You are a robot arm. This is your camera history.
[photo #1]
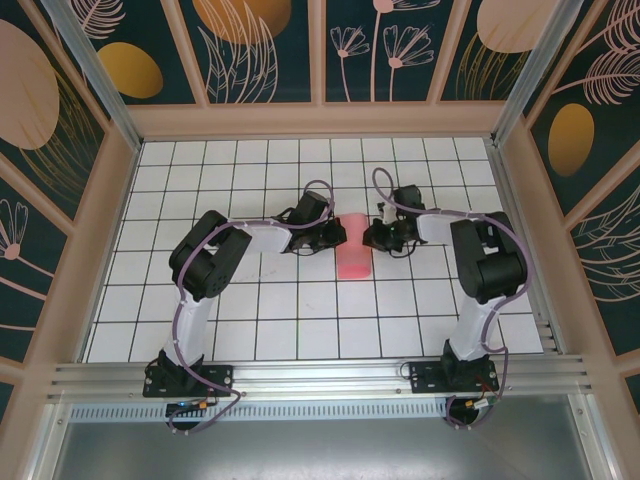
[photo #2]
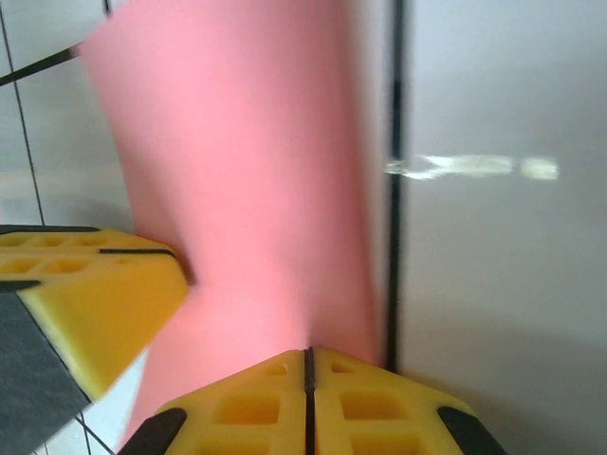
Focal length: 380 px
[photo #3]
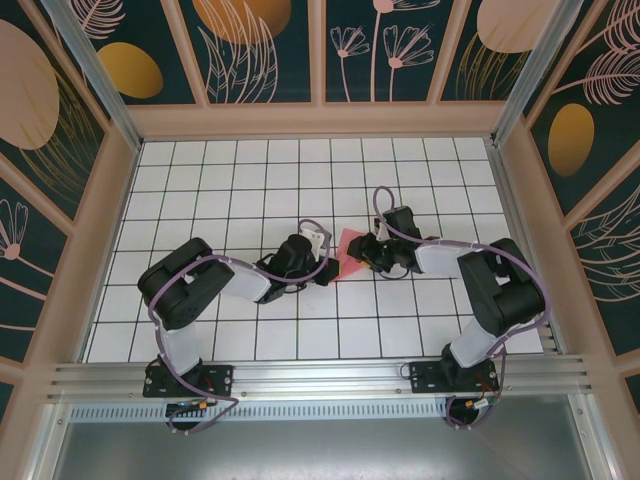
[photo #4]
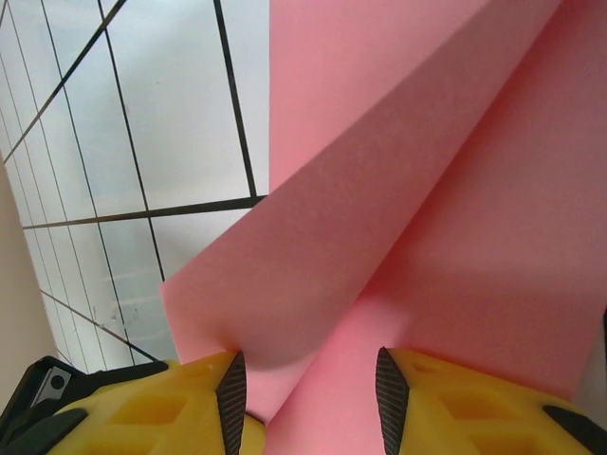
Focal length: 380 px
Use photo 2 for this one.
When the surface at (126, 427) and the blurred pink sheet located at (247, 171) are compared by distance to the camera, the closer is the blurred pink sheet located at (247, 171).
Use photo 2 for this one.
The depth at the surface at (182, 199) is 11.5 centimeters.
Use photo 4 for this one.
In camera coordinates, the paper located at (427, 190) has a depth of 8.3 centimeters.
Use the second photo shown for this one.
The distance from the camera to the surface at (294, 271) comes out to 9.2 centimeters.
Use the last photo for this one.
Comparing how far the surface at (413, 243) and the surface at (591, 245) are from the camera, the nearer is the surface at (591, 245).
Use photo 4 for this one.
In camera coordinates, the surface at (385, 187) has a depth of 8.3 centimeters.
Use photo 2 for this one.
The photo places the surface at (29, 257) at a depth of 10.5 centimeters.
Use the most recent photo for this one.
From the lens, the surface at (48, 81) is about 28.8 centimeters away.
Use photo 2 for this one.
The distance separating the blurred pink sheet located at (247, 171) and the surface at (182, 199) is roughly 3.1 centimeters.
